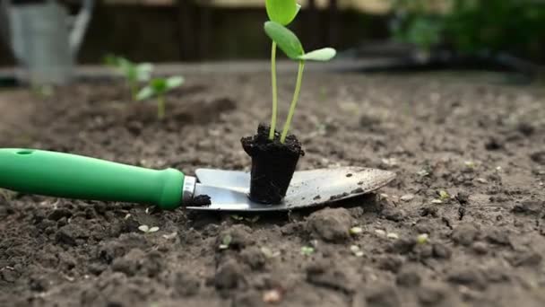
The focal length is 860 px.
Estimate the distance from the camera to the point at x=168, y=181. Measure in cm. Its depth is about 63.3 centimeters.
Tell me the distance from the camera to the point at x=346, y=174. Measure in cm. Approximately 67.8 centimeters.
How far back from the lens is the metal trowel blade at x=297, y=192? Measure in cm. Roughly 65.8 centimeters from the viewpoint.
How far into the scene is the seedling stem at x=273, y=91, counting from the camera? Measure in cm. Depth: 62.2 centimeters.
